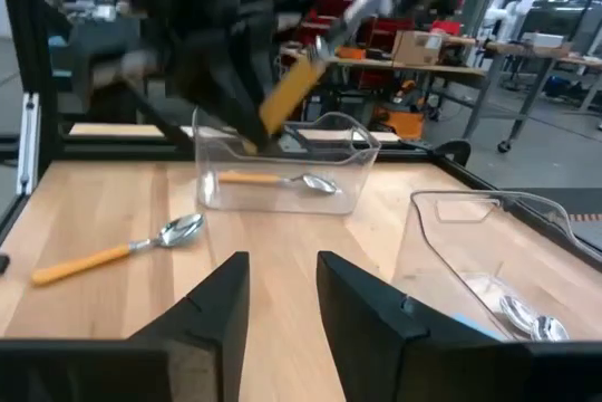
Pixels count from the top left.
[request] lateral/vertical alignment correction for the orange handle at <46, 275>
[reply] left 21cm; down 13cm
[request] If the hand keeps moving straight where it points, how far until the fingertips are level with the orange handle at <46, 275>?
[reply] 20cm
